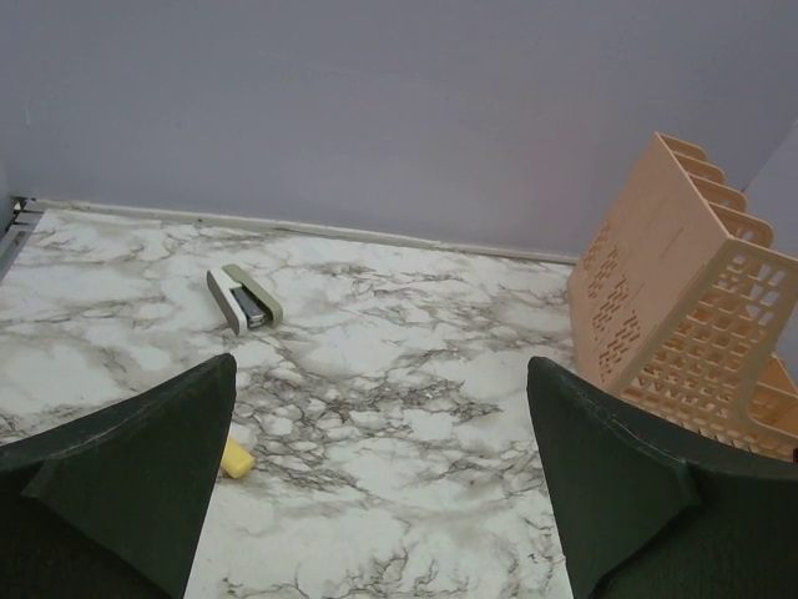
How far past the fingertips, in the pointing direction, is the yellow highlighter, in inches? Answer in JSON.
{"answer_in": 3}

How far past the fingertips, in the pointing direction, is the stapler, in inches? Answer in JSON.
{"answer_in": 11}

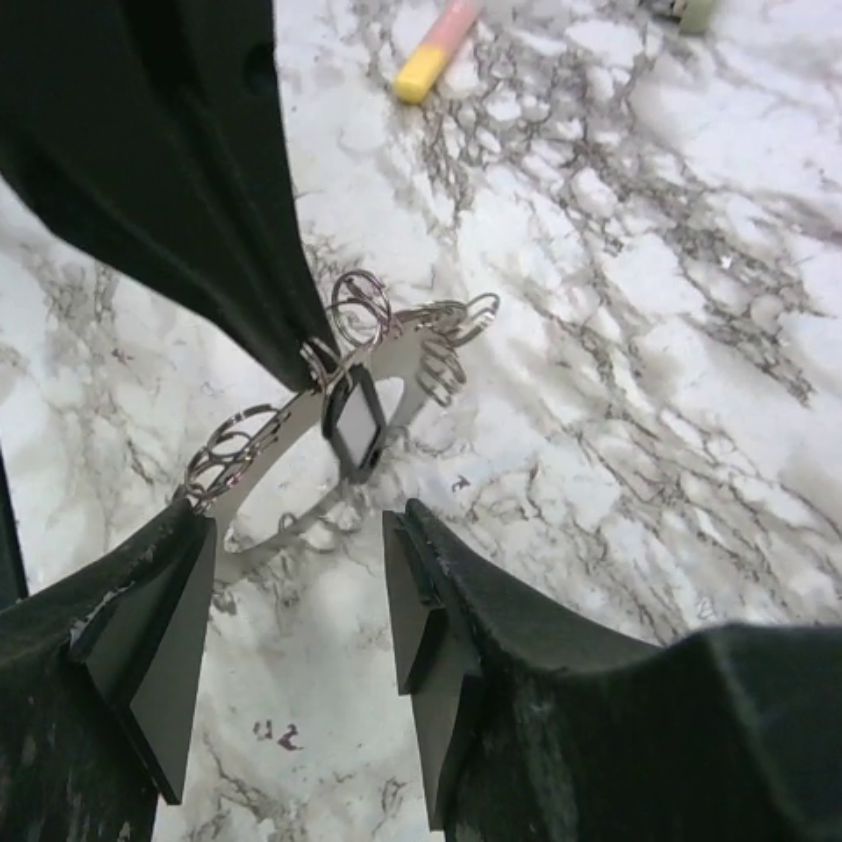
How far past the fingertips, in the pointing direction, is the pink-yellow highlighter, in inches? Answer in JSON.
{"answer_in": 16}

